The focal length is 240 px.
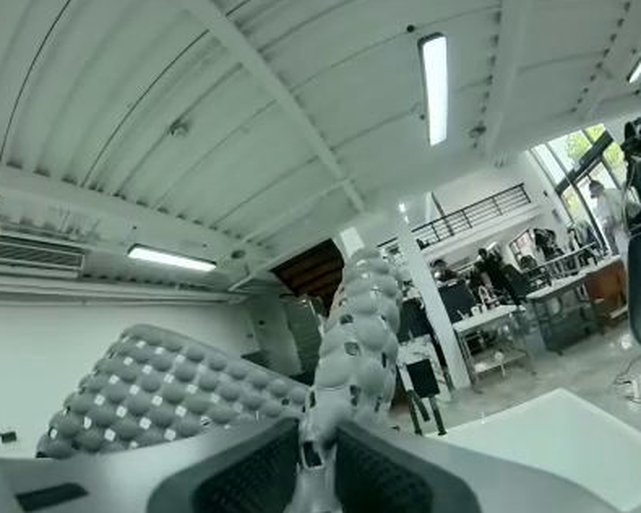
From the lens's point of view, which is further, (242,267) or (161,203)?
(242,267)

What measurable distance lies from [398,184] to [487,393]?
288.3 centimetres

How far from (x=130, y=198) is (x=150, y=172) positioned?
37.0 cm

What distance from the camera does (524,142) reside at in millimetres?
2785

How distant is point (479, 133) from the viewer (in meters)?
2.216

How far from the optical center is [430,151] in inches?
115.22

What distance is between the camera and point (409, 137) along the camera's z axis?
8.504 feet

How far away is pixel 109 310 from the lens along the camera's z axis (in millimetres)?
2596

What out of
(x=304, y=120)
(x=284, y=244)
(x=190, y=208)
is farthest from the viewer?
(x=284, y=244)

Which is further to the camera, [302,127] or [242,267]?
[242,267]

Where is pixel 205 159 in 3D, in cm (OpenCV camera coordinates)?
(-97.5, -85.5, 198.5)

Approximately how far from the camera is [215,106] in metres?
1.591

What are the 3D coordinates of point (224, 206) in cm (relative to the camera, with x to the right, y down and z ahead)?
(-105.5, -57.1, 265.0)

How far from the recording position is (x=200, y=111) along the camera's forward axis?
5.160ft

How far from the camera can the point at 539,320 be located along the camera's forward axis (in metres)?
2.444

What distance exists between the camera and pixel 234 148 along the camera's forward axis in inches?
79.02

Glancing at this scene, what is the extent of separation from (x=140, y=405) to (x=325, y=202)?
10.780 ft

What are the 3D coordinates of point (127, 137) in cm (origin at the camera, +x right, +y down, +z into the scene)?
(-135.9, -91.3, 145.2)

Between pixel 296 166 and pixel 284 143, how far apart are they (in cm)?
35.9

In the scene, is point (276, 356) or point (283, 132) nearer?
point (283, 132)

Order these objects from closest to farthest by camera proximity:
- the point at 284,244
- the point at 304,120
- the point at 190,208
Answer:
the point at 304,120
the point at 190,208
the point at 284,244

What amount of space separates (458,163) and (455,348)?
250.4 centimetres

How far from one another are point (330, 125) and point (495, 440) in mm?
2458
